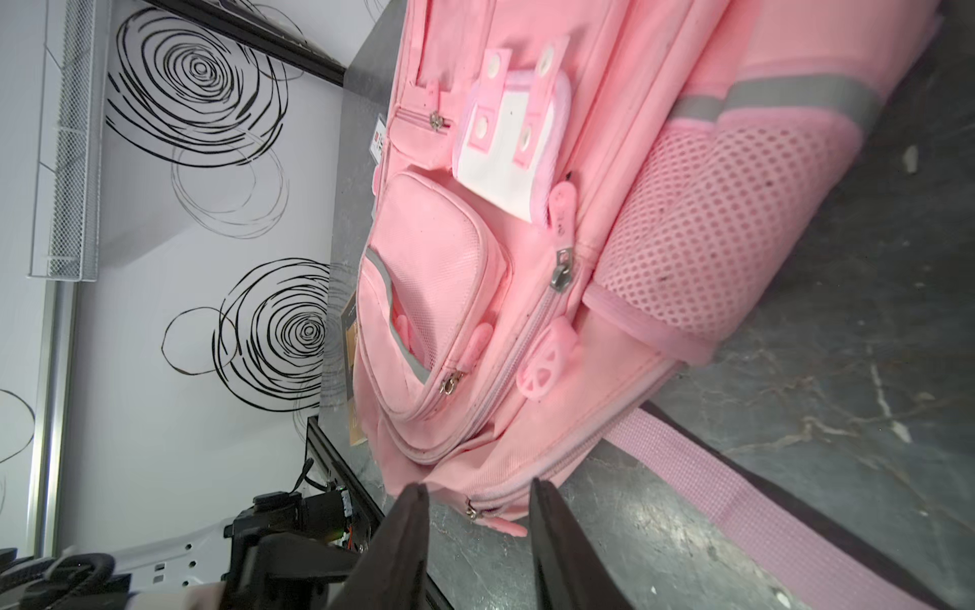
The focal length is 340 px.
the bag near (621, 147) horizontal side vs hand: right
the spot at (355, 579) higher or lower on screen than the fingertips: lower
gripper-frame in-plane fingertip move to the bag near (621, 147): right 6.3 cm, up 7.8 cm
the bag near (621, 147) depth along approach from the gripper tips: 9.3 cm
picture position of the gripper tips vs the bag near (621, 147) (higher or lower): lower
